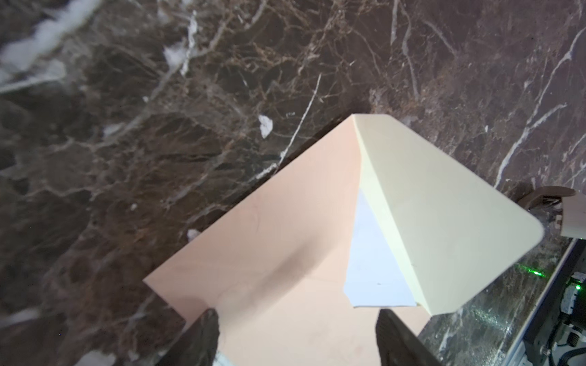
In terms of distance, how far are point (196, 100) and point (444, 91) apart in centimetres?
15.1

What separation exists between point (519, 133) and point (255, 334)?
26.3 centimetres

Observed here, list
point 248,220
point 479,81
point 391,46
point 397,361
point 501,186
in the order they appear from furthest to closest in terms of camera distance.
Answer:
point 501,186 > point 479,81 > point 391,46 > point 248,220 > point 397,361

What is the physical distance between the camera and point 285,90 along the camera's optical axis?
4.02 inches

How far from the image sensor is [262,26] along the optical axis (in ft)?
0.311

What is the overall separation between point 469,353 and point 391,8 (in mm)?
286

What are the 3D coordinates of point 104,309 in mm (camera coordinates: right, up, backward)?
(-68, -43, -82)

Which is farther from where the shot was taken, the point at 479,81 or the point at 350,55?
the point at 479,81

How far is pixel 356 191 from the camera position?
12.3 cm

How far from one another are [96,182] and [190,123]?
0.116 feet

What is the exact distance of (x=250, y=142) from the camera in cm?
9.8

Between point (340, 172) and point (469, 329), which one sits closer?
point (340, 172)

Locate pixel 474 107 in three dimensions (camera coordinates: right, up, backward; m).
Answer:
(0.132, 0.051, -0.167)

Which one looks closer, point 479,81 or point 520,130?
point 479,81

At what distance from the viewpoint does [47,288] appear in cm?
7.5

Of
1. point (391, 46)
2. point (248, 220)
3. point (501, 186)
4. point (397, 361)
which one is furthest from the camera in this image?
point (501, 186)

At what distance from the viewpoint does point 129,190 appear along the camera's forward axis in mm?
82

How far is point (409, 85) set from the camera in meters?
0.135

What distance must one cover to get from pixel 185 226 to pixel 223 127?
0.130 feet

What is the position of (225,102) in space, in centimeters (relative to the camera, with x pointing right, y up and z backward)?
(-2.7, 3.0, -9.2)

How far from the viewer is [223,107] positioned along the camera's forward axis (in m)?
0.092

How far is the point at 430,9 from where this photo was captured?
135mm

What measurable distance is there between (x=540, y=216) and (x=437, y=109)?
0.524 feet
